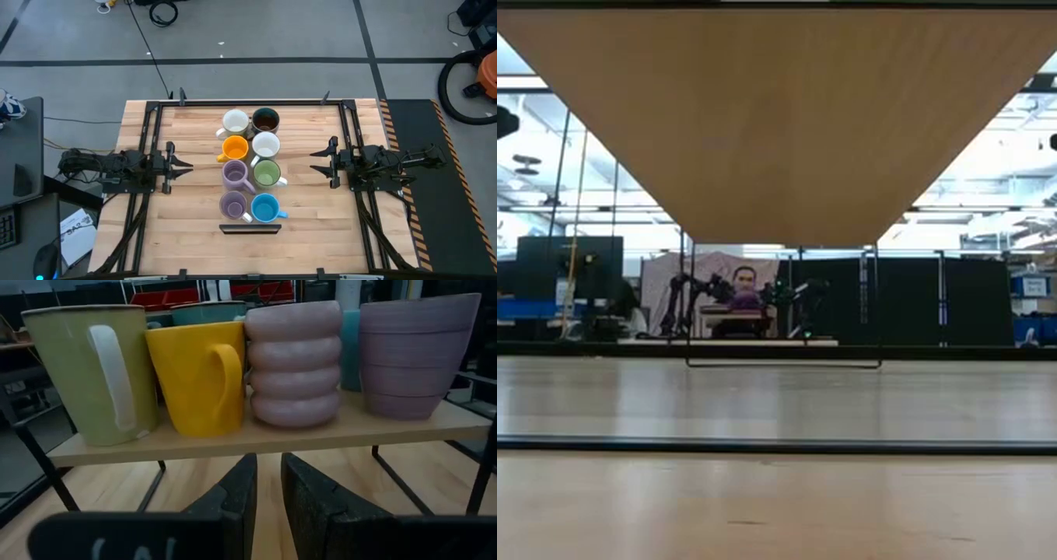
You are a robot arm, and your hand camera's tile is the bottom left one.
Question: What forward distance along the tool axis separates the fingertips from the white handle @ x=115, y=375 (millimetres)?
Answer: 103

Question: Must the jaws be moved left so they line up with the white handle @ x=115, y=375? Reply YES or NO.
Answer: YES

